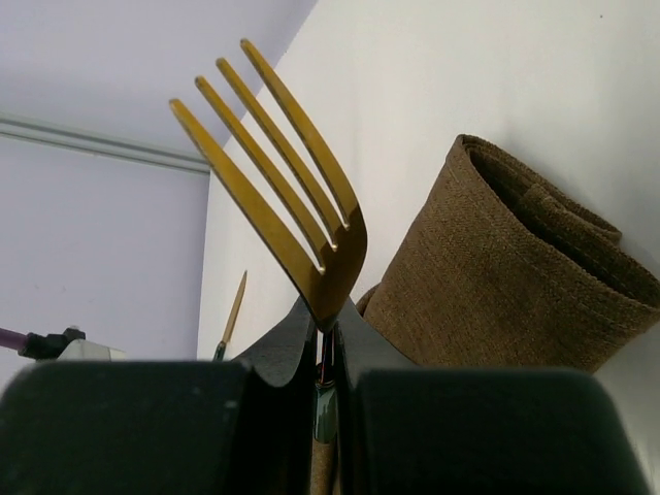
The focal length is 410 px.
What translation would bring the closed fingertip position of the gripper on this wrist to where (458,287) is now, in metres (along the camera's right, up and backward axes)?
(0.052, 0.002, -0.007)

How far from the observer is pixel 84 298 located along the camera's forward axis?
0.651 metres

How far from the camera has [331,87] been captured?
1.090ft

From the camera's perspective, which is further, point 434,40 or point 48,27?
point 48,27

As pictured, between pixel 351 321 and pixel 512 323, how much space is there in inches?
2.45

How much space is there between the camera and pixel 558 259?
0.115 m

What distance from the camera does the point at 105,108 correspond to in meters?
0.604

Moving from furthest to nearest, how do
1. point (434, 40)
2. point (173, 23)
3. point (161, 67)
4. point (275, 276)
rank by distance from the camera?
point (161, 67)
point (173, 23)
point (275, 276)
point (434, 40)

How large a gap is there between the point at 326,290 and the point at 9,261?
0.707 metres

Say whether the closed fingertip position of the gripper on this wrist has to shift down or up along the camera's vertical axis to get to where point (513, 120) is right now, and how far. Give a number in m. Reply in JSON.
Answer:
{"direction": "up", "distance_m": 0.071}

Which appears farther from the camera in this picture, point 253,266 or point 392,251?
point 253,266

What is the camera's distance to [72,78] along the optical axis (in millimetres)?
532

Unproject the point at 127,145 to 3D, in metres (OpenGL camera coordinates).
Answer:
(-0.356, 0.176, -0.699)

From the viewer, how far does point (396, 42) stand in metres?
0.254

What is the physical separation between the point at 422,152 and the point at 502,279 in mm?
104

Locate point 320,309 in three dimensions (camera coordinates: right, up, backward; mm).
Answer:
(-3, -15, -99)

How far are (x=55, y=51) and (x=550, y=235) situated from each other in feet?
1.915

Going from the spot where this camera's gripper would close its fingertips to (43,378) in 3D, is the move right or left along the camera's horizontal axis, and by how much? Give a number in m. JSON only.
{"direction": "left", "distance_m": 0.021}

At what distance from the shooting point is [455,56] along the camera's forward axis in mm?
204

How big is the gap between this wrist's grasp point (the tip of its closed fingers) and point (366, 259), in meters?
0.107

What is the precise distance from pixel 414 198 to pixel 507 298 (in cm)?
9.6

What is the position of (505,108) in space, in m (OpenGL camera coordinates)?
(0.075, 0.059, -0.172)

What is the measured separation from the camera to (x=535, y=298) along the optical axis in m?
0.125

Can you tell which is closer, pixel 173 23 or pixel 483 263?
pixel 483 263

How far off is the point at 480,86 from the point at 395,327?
119 millimetres

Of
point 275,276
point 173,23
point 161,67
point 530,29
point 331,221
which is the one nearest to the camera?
point 331,221

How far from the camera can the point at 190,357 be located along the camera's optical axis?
714 millimetres
